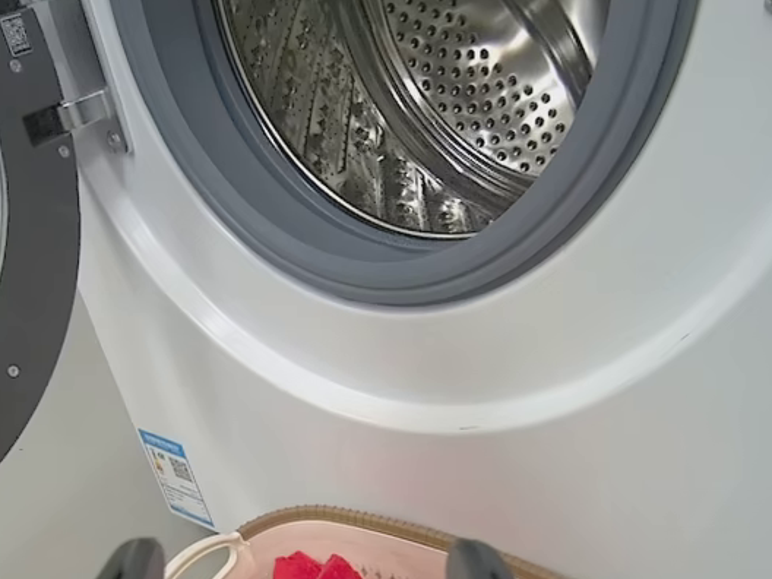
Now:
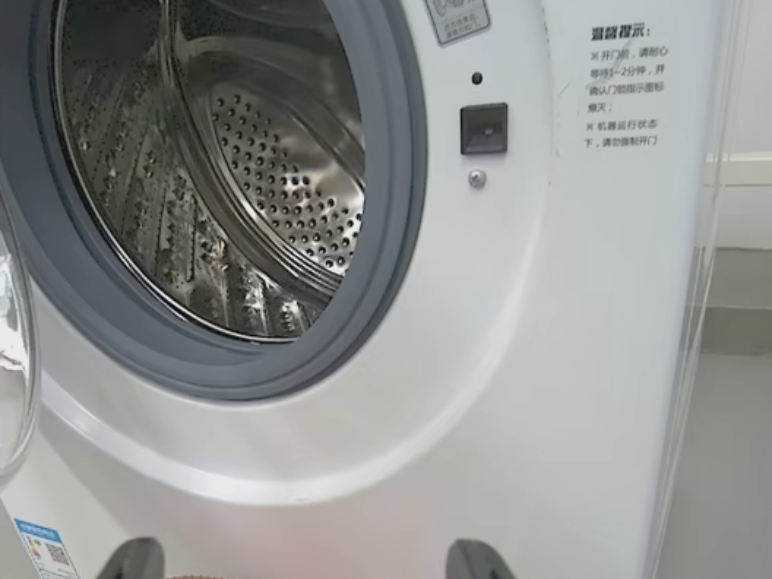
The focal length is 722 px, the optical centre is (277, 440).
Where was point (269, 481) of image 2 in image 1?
[426, 404]
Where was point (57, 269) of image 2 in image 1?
[198, 142]
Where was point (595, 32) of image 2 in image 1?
out of view
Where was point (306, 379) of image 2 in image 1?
[488, 280]
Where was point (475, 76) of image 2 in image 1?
out of view
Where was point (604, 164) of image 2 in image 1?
out of view
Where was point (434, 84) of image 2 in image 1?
out of view
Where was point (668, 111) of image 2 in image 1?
out of view
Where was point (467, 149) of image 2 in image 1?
out of view
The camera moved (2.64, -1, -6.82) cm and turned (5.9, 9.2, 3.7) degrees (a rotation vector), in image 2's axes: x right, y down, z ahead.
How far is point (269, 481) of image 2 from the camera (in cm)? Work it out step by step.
Match in image 1: (426, 404)
Lens distortion: small
Without the rotation = (426, 404) rotated by (-5.9, -9.2, -3.7) degrees = (308, 473)
Shift in x = 308 - 269 = 39 px
Pixels from centre = 308 - 277 = 31 px
Depth = (focal length * move right - pixels from centre * move ahead) / shift = (722 * 2.64 - 31 * (-6.82)) / 39 = (1906.08 - (-211.42)) / 39 = 2117.5 / 39 = 54.3 cm
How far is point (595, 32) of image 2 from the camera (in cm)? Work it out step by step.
Match in image 1: out of view, so can't triangulate
Estimated depth: about 28.4 cm
